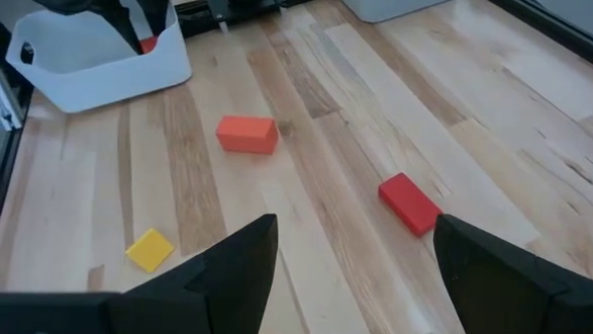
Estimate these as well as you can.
**Question:** aligned with the orange block within 2 inches?
**Answer:** Nope.

**Question:** Tell me whether the jaws would still fall short of the orange block once pushed 5 inches along their axis.
**Answer:** Yep.

